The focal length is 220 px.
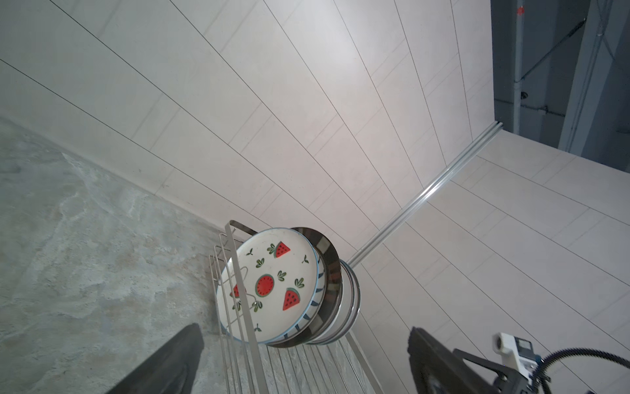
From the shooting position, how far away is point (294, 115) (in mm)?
582

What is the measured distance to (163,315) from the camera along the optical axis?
332mm

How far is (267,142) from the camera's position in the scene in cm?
59.6

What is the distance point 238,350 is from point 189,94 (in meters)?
0.492

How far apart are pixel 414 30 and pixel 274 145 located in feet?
1.506

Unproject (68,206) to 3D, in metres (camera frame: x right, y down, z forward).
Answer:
(-0.361, -0.007, 0.337)

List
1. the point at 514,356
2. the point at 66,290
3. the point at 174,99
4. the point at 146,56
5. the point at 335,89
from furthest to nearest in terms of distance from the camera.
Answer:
the point at 335,89
the point at 174,99
the point at 146,56
the point at 514,356
the point at 66,290

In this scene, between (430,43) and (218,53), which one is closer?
(218,53)

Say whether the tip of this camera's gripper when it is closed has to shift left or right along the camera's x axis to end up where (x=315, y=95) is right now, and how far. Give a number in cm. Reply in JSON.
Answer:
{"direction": "right", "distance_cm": 2.9}

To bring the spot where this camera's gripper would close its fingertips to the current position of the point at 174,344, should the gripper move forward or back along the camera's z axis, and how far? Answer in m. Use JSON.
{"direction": "back", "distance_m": 0.017}

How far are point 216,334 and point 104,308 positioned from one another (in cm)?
16.7

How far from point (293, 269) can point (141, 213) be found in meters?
0.318

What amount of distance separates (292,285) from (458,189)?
0.849 m

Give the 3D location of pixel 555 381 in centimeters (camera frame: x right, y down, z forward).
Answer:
(64.4, 40.5, 56.0)

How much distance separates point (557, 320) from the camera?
23.59 inches

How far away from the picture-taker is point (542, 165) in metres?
0.765

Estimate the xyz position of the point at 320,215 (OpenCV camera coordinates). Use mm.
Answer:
(59, 21, 820)

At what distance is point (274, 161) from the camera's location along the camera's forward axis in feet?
2.083

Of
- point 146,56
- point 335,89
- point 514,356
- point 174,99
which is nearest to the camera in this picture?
point 514,356

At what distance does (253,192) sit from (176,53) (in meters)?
0.347

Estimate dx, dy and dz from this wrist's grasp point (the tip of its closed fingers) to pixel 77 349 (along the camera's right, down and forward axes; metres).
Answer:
(-0.242, 0.088, 0.140)

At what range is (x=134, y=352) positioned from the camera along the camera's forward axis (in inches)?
10.64

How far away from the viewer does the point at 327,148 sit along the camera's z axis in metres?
0.675

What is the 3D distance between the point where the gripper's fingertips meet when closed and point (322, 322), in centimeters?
30.9

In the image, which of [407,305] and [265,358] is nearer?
[265,358]

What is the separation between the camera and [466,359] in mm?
364

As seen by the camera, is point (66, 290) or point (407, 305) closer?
point (66, 290)
